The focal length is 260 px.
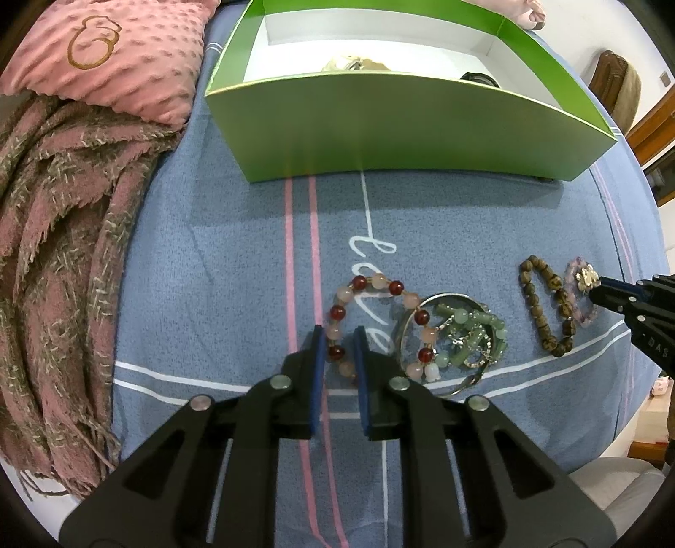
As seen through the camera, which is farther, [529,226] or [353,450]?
[529,226]

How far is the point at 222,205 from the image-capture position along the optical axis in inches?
5.55

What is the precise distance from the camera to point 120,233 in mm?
121

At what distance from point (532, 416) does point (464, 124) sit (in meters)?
0.187

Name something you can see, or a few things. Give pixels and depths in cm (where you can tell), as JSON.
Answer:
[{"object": "green box", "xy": [400, 122], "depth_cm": 10.8}, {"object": "pink pillow", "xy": [110, 51]}, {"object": "brown wooden bead bracelet", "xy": [548, 307]}, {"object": "pink knitted blanket", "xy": [55, 252]}]

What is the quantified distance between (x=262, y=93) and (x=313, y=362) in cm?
10.7

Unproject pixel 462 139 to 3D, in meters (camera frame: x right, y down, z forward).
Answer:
(0.069, -0.072, 0.119)

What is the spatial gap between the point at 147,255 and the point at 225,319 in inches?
2.76

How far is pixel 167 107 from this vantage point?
0.435ft

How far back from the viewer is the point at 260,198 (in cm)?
14.3

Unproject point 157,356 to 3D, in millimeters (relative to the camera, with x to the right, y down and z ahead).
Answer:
(-105, 51, 118)

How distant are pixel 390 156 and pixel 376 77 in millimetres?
58

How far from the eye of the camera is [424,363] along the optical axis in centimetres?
12.1

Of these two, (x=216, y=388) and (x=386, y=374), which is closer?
(x=386, y=374)

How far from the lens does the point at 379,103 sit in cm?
9.5

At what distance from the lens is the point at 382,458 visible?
0.366 feet

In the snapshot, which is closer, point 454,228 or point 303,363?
point 303,363

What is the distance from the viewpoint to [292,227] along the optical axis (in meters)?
0.140
